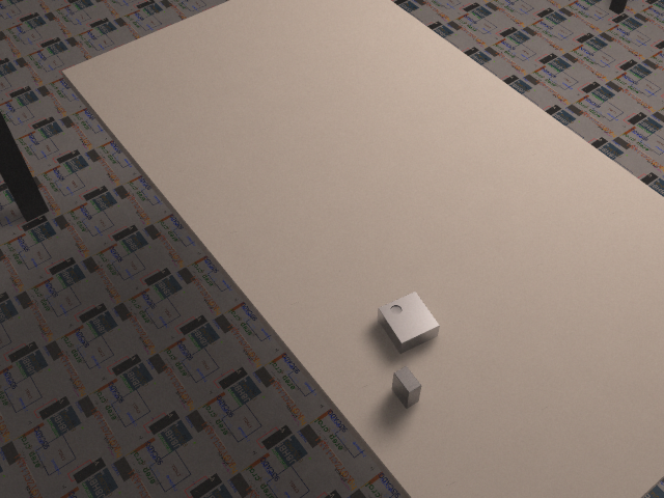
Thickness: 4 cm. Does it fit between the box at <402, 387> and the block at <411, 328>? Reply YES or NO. YES
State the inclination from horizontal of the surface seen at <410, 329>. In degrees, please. 0 degrees
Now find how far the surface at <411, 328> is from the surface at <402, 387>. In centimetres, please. 12 cm
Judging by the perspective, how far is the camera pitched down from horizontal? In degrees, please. 52 degrees
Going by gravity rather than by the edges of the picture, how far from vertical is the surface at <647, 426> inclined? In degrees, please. 90 degrees
